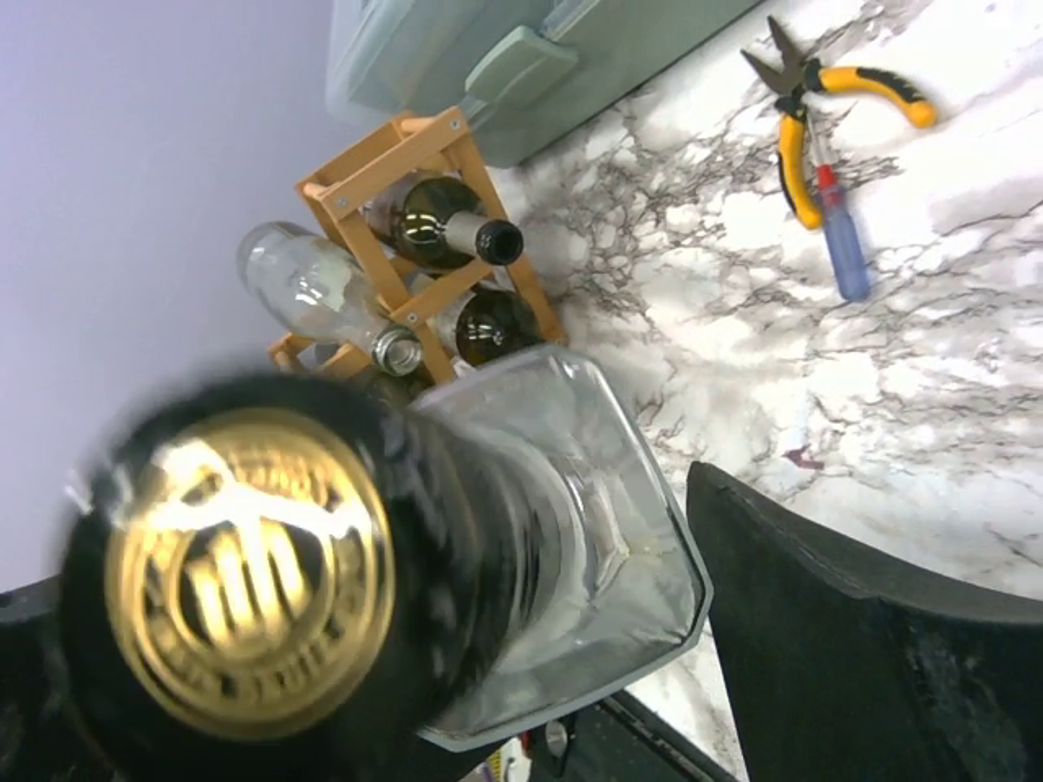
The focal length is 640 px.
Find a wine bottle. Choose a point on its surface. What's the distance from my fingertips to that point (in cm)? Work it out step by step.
Where the fingertips would meet: pixel (501, 479), depth ≈ 14.9 cm
Wine bottle: pixel (491, 325), depth ≈ 52.8 cm
Ahead = object depth - fingertip depth = 52.8 - 14.9 = 37.9 cm
Right of the fingertips ≈ -2.3 cm
Down from the fingertips ≈ -7.8 cm
Distance = √(ahead² + right² + down²) = √(37.9² + (-2.3)² + (-7.8)²) = 38.8 cm
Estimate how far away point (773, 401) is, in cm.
40.5
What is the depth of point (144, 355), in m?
0.685
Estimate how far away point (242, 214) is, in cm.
71.8
